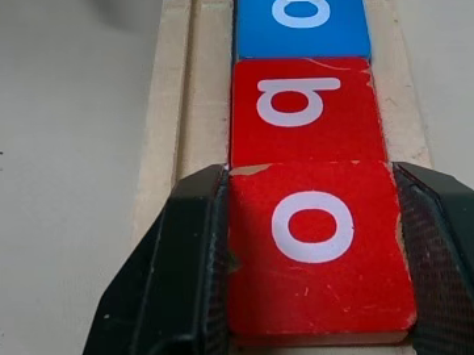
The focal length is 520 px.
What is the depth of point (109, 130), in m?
0.120
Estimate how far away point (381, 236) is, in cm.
8.8
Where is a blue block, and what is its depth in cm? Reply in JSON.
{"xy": [282, 19], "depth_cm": 12.3}
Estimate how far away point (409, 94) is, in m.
0.118
